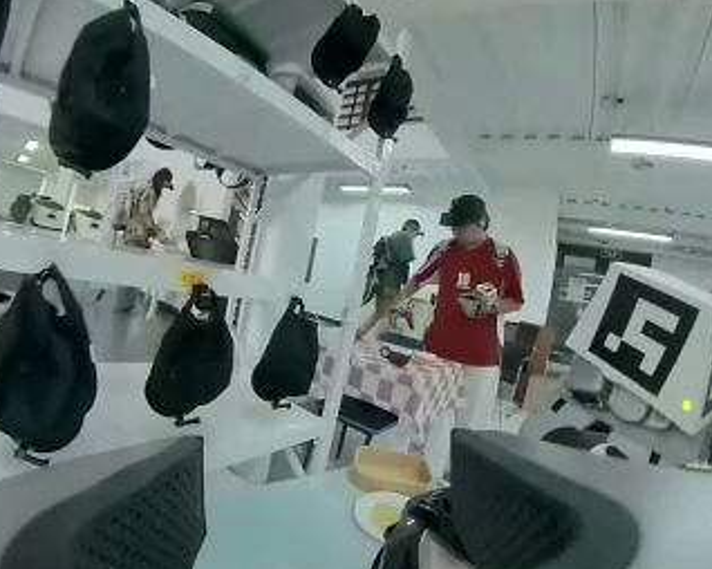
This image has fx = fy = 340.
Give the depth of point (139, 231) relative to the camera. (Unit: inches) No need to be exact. Point (139, 231) sits about 120 in away.
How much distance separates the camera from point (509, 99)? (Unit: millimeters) Somewhere near 2650 mm.
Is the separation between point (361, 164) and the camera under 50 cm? No
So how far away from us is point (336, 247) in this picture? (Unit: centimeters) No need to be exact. 465 cm or so.
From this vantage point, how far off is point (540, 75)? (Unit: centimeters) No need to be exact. The camera is 220 cm from point (540, 75).
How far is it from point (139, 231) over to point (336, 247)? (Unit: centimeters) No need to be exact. The distance is about 253 cm.
